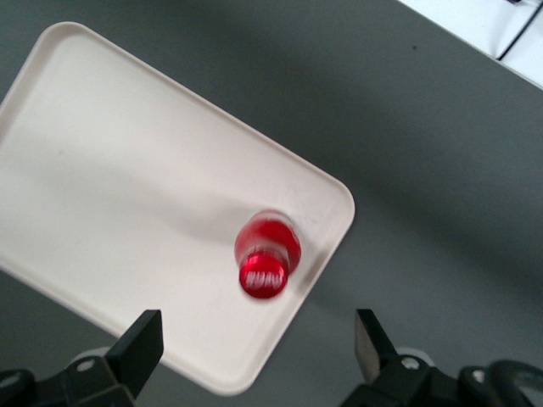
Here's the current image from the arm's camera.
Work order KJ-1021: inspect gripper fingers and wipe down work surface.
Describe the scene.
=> A red-capped bottle stands near one end of a pale, rounded rectangular tray on a dark grey surface. Two black gripper fingers reach in from the bottom edge. A bright white area with a dark cable shows in the top right corner.
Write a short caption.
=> Red-capped bottle on a pale tray
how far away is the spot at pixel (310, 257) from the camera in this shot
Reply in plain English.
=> In camera coordinates, the spot at pixel (310, 257) has a depth of 14.6 in.
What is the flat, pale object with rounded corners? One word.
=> Tray
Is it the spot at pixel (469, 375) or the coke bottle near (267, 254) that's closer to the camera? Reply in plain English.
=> Comparing the spot at pixel (469, 375) and the coke bottle near (267, 254), the smaller distance from the camera belongs to the spot at pixel (469, 375).
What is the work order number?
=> KJ-1021
